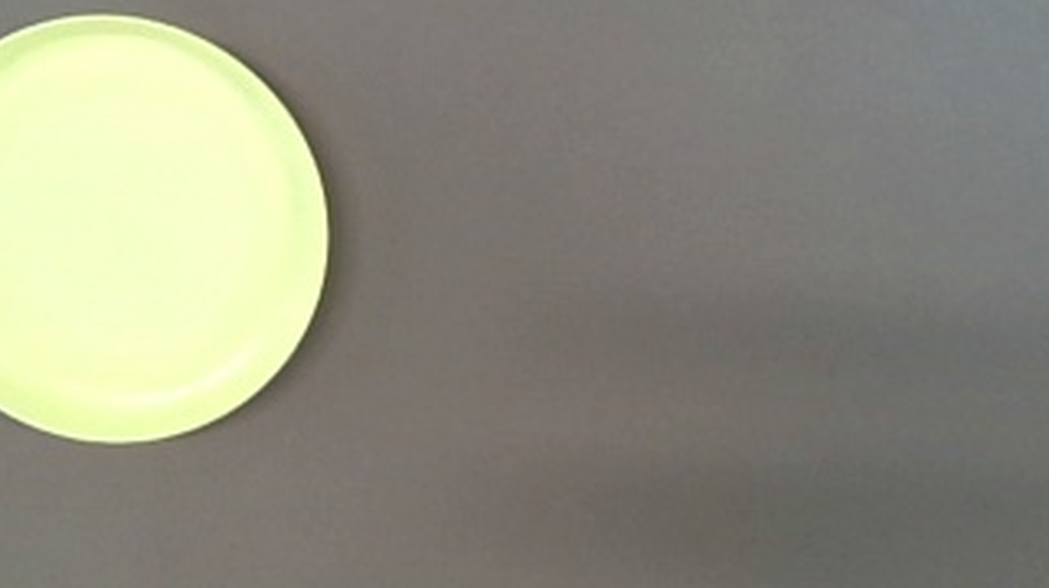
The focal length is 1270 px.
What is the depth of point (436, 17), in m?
0.54
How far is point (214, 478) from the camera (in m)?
0.58
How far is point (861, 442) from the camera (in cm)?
58.9
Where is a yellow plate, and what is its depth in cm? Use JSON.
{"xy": [106, 191], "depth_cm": 54.9}
